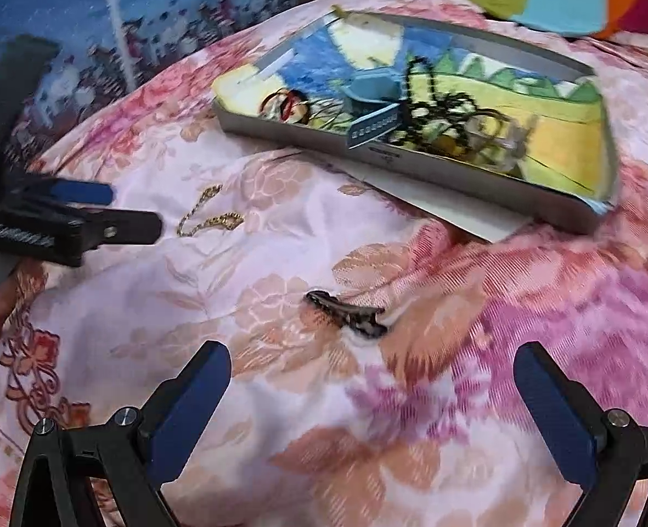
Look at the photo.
Between the spot at (191,215) and the spot at (364,445), the greater distance from the camera belongs to the spot at (191,215).
Relative to the camera, the spot at (409,287) sits at a depth of 192 mm.
Along the camera's viewing axis, the spot at (410,267) is 205 mm out.
From the lens, the spot at (621,334) is about 122 mm away.
The z-distance from the camera to the spot at (465,3) is 553 mm.
Judging by eye, the spot at (557,502) is 86 mm from the camera.
